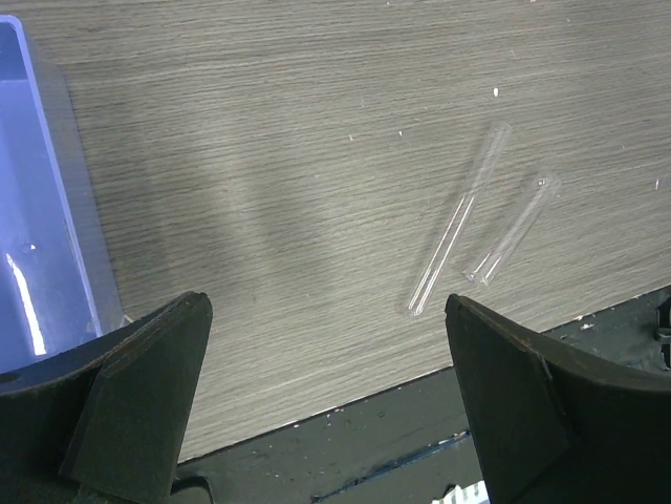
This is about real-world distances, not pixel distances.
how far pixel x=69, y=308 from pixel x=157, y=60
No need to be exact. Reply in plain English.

About 140 millimetres.

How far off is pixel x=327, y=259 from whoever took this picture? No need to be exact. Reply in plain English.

It's 263 millimetres away.

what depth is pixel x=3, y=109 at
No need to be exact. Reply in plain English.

That's 198 millimetres.

